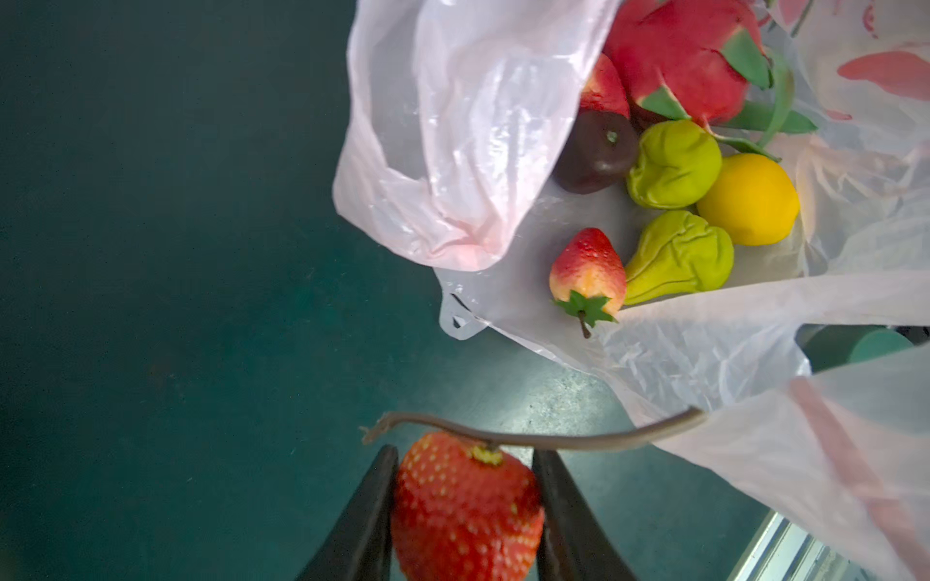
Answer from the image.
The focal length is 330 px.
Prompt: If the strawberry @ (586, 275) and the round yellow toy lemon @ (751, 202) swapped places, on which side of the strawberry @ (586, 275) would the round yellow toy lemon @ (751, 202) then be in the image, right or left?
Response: left

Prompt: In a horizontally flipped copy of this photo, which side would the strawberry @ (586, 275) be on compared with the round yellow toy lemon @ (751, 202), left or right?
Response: right

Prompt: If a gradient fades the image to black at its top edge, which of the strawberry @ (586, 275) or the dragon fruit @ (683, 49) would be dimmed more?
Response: the dragon fruit

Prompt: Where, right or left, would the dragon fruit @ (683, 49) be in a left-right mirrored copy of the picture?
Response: left

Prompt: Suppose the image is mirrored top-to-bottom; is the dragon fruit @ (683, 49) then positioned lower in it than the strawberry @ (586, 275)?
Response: yes

